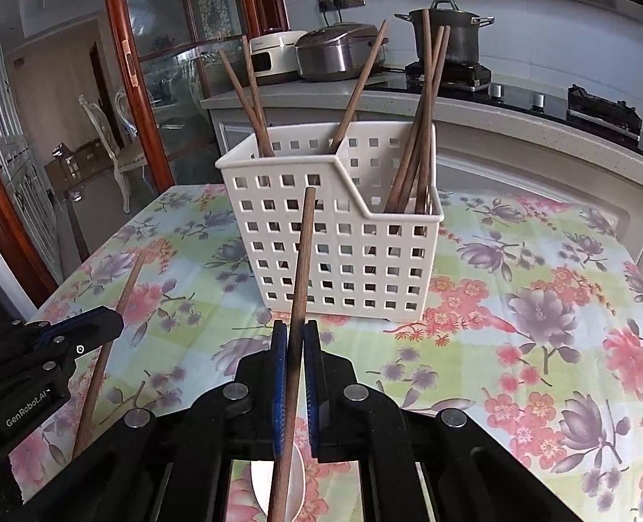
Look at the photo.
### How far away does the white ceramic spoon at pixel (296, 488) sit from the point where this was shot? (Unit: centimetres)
Approximately 16.2 cm.

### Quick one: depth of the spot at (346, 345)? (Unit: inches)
Looks like 9.9 in.

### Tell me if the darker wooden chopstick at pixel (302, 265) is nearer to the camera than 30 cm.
yes

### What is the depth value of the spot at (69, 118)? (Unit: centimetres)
357.6 cm.

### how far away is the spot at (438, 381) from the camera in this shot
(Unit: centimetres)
Looks like 21.4 cm.

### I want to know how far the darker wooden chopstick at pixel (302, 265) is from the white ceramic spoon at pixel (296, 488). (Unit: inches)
Roughly 5.7 in in a straight line.

